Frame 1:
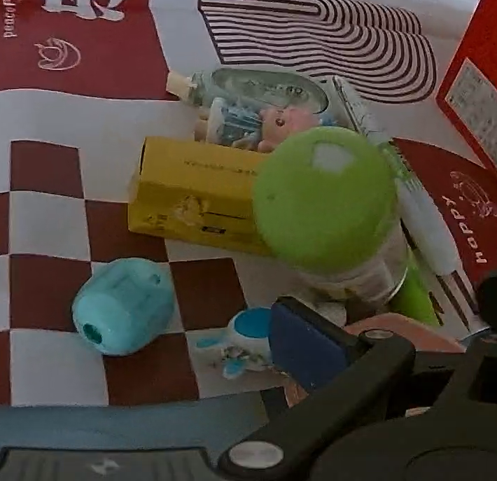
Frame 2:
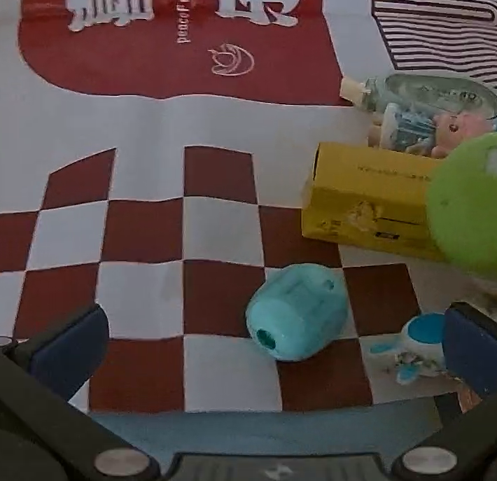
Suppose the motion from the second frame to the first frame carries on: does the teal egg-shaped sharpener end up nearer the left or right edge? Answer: Left.
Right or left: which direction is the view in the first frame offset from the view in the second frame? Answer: Right.
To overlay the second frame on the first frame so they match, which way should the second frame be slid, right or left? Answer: Left.
